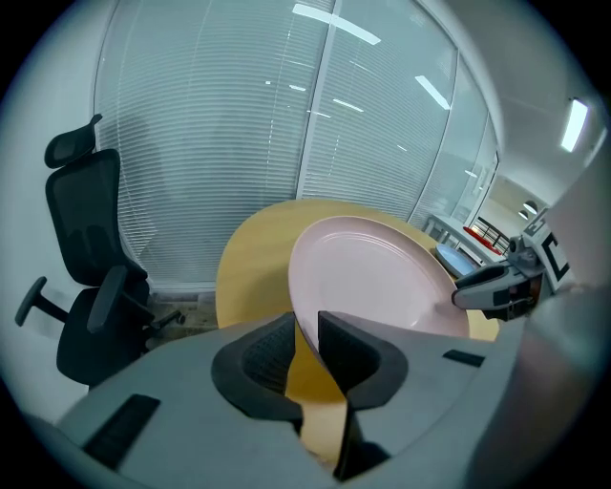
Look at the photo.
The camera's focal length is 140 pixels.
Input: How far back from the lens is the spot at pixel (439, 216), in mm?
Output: About 1385 mm from the camera.
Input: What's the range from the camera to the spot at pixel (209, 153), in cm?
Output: Maybe 51 cm.
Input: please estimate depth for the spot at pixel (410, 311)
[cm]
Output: The spot at pixel (410, 311) sits about 15 cm away.
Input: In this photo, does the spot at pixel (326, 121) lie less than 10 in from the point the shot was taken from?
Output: no
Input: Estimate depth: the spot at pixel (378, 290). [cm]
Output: The camera is 16 cm from the spot at pixel (378, 290).
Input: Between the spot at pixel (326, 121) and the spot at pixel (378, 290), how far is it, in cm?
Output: It's about 79 cm.
